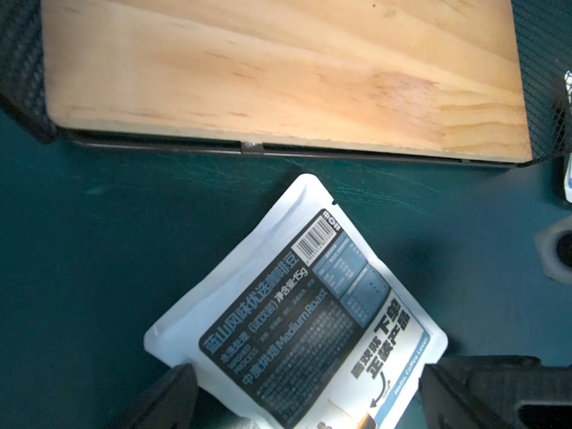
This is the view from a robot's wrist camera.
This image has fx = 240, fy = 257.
<question>I need to center on the top board at (396, 76). Shift left or right?</question>
<answer>Right for the top board at (396, 76).</answer>
<question>How far ahead, along the approach direction, is the top board at (396, 76) from the gripper fingers?</question>
<answer>Looks like 94 millimetres.</answer>
<question>quick one: wrist camera frame, up or down for the fingers to point at the top board at (396, 76)</question>
<answer>That's a move up.</answer>
